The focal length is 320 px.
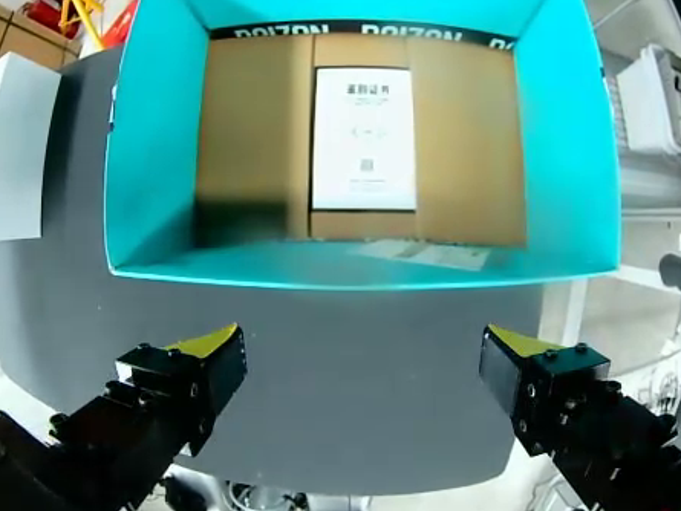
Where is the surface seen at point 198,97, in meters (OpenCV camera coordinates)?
(-0.173, -0.181, 0.323)

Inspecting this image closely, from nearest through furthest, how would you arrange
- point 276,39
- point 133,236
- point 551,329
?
point 133,236 < point 276,39 < point 551,329

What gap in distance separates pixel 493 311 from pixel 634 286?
0.87 m

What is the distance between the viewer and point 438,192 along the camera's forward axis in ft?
1.09

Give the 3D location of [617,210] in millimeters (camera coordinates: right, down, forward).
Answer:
(215, -28, 181)

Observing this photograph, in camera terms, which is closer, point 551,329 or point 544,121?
point 544,121

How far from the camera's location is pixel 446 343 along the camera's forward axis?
0.36 metres

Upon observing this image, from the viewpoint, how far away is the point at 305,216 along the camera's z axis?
0.34 meters

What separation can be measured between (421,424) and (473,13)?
49.7 centimetres

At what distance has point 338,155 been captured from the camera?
335mm

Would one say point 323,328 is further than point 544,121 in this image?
Yes

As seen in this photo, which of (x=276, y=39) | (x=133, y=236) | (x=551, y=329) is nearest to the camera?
(x=133, y=236)

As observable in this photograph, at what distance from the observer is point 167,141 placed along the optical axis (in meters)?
0.28

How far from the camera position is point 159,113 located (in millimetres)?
255

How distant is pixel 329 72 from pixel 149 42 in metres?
0.20

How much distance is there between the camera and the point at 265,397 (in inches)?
15.03

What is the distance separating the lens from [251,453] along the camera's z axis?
39.8 cm

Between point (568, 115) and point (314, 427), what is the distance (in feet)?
1.51

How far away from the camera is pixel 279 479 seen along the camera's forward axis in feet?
1.32

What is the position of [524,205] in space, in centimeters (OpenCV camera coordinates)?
(21.1, -5.3, 32.5)

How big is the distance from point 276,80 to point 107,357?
1.565 ft

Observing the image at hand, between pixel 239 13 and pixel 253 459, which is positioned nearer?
pixel 239 13

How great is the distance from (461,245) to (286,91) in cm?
26.0
